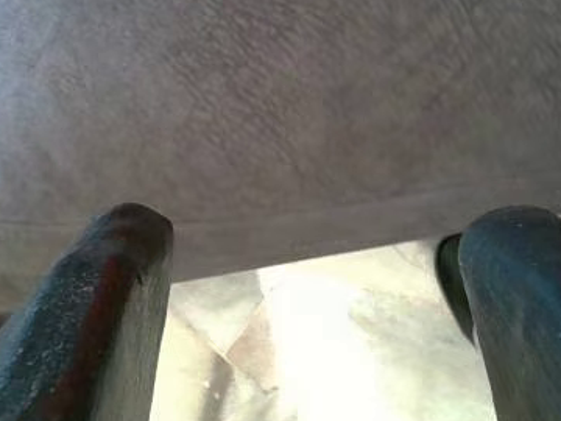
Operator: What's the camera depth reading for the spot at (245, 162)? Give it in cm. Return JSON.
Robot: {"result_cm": 23.1}
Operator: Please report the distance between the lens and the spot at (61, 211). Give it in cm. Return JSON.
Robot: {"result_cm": 25.6}
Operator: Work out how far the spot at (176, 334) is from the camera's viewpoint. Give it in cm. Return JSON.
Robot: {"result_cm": 71.2}
